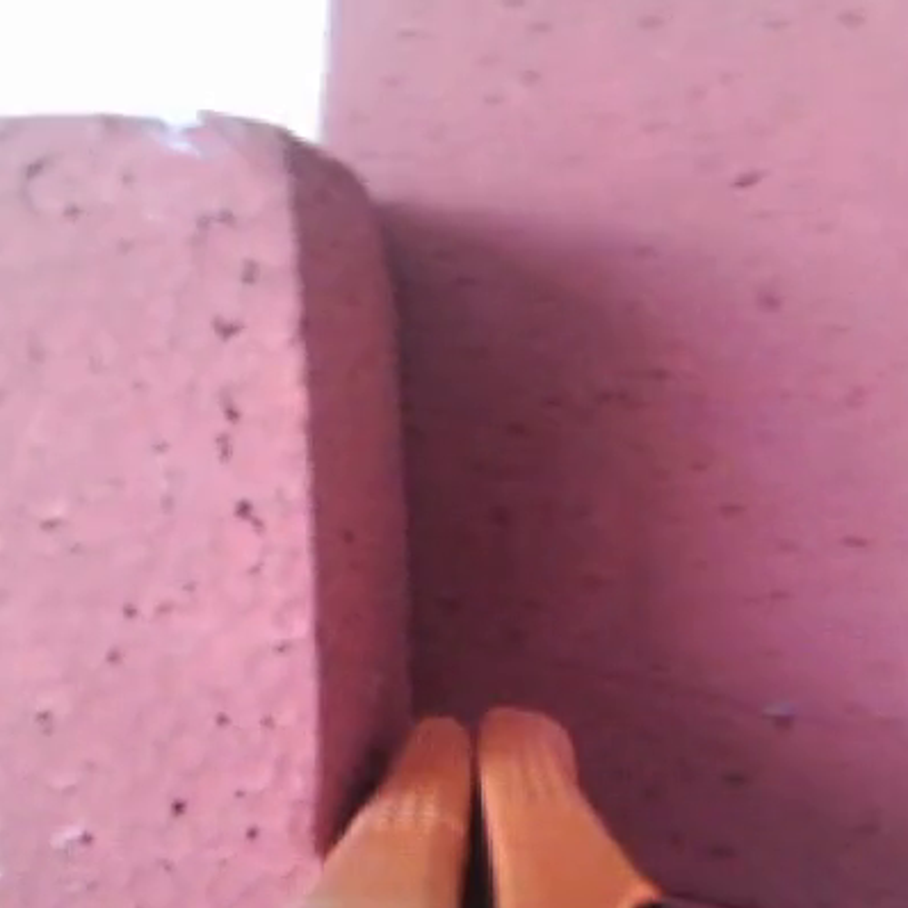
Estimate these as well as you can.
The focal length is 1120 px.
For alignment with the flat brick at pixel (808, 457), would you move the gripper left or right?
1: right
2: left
1
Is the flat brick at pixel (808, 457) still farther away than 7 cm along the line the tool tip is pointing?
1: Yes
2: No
2
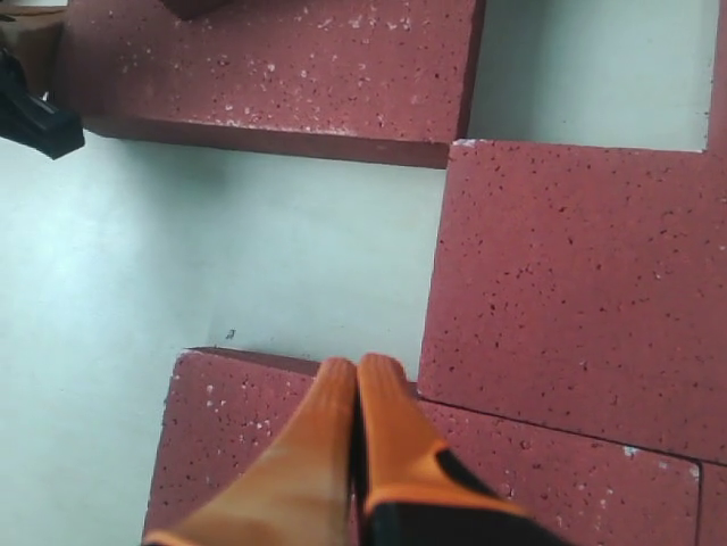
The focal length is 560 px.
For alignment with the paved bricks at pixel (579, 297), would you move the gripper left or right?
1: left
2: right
2
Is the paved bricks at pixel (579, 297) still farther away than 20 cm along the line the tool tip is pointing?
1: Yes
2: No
2
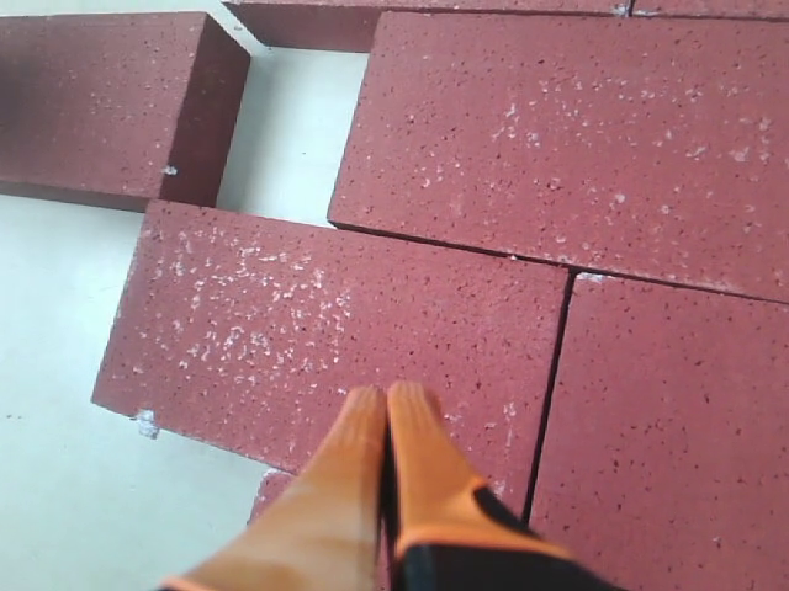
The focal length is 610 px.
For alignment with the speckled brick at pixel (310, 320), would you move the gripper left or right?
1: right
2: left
2
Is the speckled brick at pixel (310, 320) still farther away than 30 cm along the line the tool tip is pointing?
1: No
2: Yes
1
